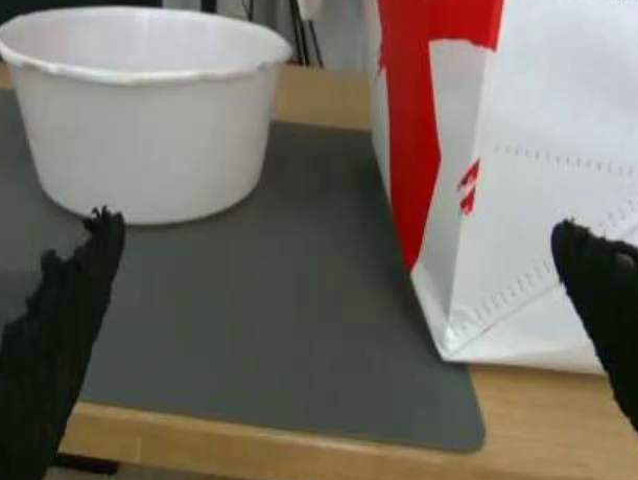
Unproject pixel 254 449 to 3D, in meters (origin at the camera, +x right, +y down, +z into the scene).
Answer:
(-0.033, 0.079, 0.255)

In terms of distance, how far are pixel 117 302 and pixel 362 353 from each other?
0.154 meters

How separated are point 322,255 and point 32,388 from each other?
30.7 cm

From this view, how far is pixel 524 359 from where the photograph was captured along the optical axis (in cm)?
29.8

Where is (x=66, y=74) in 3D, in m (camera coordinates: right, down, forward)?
(-0.162, -0.079, 0.315)

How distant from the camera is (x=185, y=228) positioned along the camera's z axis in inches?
15.27

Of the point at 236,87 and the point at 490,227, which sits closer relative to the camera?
the point at 490,227

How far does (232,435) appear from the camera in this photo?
0.253m

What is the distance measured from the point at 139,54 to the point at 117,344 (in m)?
0.307

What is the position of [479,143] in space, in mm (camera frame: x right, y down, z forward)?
(81, -37, 261)

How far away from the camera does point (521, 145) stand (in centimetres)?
25.9

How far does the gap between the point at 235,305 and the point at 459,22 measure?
0.182 metres

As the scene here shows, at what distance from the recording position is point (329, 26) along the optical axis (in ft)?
10.076

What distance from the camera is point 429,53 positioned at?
277 mm

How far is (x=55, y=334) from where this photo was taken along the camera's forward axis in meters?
0.088

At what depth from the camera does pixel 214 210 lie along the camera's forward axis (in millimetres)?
397

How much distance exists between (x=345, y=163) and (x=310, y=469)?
1.003ft

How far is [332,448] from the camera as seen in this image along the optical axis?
0.839 feet

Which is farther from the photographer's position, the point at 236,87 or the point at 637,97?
the point at 236,87

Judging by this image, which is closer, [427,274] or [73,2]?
[427,274]

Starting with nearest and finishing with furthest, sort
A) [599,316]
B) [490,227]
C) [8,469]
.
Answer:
[8,469] < [599,316] < [490,227]

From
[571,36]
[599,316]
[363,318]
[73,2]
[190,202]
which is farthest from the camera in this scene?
[73,2]
